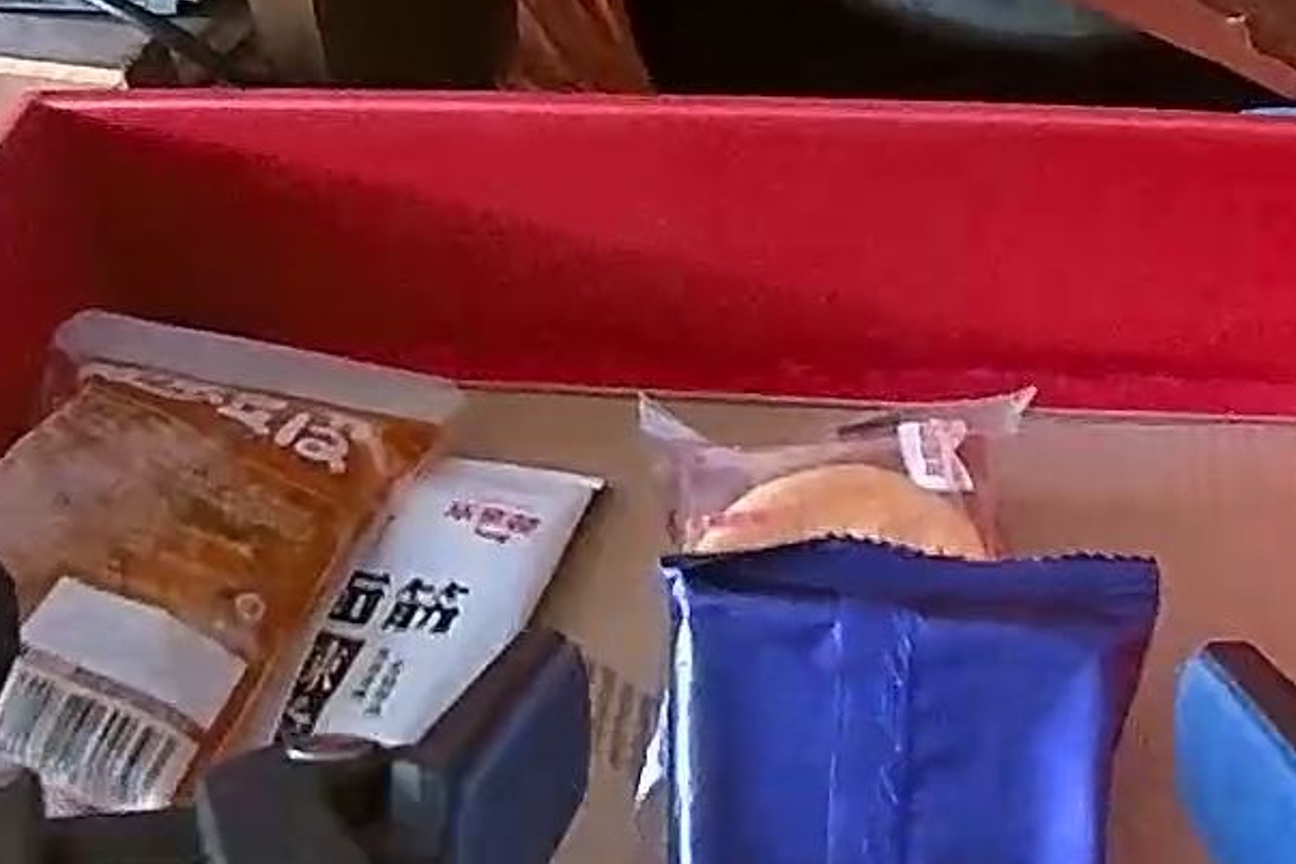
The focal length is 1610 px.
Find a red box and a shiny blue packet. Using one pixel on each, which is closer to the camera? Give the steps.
Red box: at (1144, 267), depth ≈ 29.7 cm
Shiny blue packet: at (893, 733), depth ≈ 23.2 cm
Comparison: 23.2 < 29.7
Closer: shiny blue packet
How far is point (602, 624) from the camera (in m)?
0.285
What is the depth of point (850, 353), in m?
0.314
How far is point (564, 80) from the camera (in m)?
0.398
